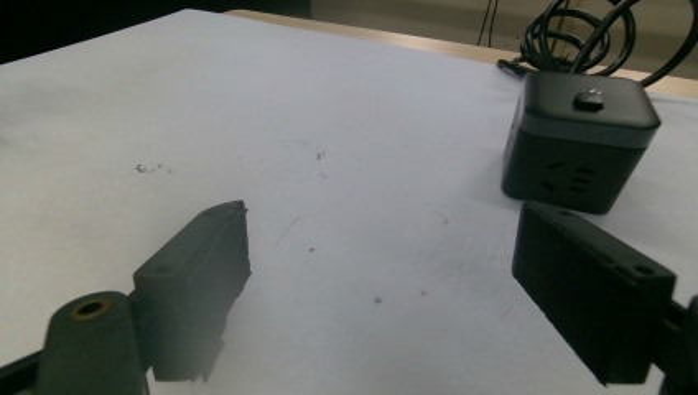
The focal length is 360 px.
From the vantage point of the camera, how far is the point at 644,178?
0.22 meters

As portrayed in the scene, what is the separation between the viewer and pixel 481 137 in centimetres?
26.5

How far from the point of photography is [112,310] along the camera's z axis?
6.0cm

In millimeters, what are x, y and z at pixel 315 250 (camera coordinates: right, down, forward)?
(-18, 29, 191)

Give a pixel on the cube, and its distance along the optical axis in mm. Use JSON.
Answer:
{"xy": [585, 139], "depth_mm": 176}

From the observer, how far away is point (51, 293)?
0.586 ft

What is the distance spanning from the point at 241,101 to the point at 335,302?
9.26 inches

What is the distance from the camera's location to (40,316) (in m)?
0.17

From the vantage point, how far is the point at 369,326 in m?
0.16

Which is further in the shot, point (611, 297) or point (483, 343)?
point (483, 343)

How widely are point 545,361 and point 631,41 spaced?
303 millimetres

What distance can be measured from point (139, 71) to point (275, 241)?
0.33 m

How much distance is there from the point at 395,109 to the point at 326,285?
183mm

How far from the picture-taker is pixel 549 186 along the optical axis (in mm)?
199

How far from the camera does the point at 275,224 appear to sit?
8.17 inches

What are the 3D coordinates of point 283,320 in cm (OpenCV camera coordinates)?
(-2.9, 5.6, 16.1)

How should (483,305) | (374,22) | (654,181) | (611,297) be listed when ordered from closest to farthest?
(611,297)
(483,305)
(654,181)
(374,22)

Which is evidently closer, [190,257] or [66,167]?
[190,257]
